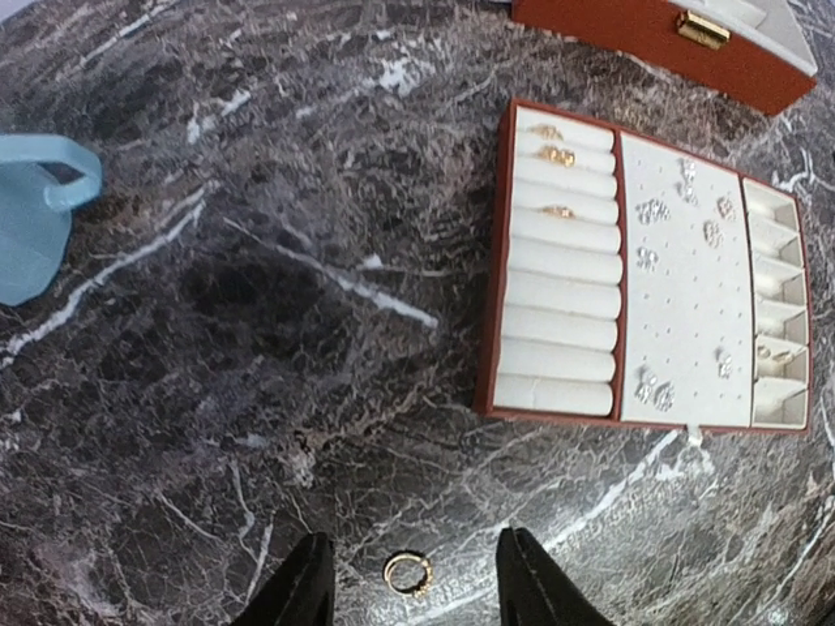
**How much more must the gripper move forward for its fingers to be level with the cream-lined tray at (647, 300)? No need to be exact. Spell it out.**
eleven centimetres

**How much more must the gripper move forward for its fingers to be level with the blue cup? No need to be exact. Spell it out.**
eleven centimetres

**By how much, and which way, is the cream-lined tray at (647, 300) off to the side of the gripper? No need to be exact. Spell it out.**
right by eleven centimetres

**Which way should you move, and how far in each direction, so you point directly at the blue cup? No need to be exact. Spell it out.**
left by nineteen centimetres; up by seven centimetres

